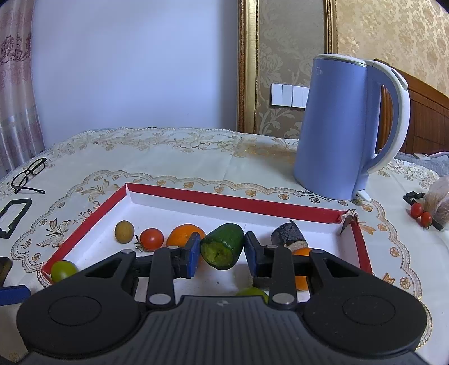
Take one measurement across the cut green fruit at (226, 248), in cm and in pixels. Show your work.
Actual size ~ 2.5 cm
Endpoints: (213, 230), (236, 262)
Size in pixels = sqrt((236 - 213)**2 + (262 - 230)**2) = 39 px
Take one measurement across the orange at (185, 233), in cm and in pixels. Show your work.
Actual size ~ 3.7 cm
Endpoints: (166, 241), (200, 228)
Size in pixels = sqrt((200 - 166)**2 + (241 - 228)**2) = 36 px
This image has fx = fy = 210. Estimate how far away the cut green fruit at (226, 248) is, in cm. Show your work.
Depth = focal length * actual size / size in pixels = 210 * 2.5 / 39 = 13.5 cm
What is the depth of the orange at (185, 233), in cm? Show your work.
Depth = focal length * actual size / size in pixels = 210 * 3.7 / 36 = 21.6 cm
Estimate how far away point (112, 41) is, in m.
0.715
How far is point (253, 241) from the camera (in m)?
0.118
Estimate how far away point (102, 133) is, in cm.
66.1
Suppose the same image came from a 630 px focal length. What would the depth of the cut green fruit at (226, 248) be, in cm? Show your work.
Depth = focal length * actual size / size in pixels = 630 * 2.5 / 39 = 40.4 cm
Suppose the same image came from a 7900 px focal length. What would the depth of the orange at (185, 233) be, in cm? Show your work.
Depth = focal length * actual size / size in pixels = 7900 * 3.7 / 36 = 811.9 cm
